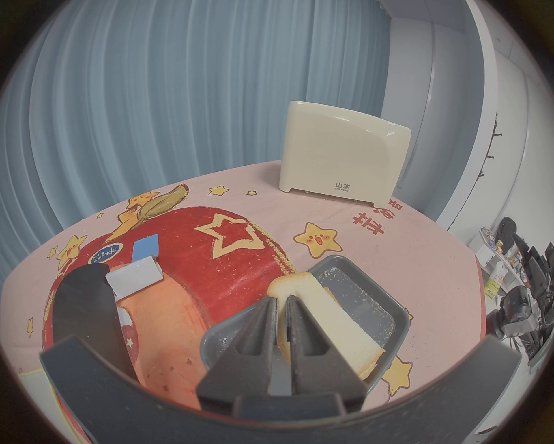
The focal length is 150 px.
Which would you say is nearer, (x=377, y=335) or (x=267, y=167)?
(x=377, y=335)

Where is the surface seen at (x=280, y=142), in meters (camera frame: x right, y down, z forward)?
(0.025, -0.567, 0.997)

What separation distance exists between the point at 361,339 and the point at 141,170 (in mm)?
917

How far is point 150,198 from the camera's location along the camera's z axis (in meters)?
0.244

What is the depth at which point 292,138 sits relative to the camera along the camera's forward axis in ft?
0.727

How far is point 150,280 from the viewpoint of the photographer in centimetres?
11.4

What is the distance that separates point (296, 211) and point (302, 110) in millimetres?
157

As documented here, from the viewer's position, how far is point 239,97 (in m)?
0.657

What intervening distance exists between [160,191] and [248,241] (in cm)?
24.4

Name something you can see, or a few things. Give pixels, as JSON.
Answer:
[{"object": "blue oval badge", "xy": [106, 253]}]

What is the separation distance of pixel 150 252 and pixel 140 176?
71.5 centimetres

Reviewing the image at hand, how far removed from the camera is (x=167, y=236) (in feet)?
0.569

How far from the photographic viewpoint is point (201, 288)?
0.127 meters

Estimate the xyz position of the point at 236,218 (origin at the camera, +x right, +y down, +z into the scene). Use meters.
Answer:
(-0.058, -0.005, 0.212)

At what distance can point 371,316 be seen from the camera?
10.7cm

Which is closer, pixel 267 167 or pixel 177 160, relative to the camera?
pixel 267 167

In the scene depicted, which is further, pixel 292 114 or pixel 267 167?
pixel 267 167

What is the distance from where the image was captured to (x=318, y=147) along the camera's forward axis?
0.221 metres
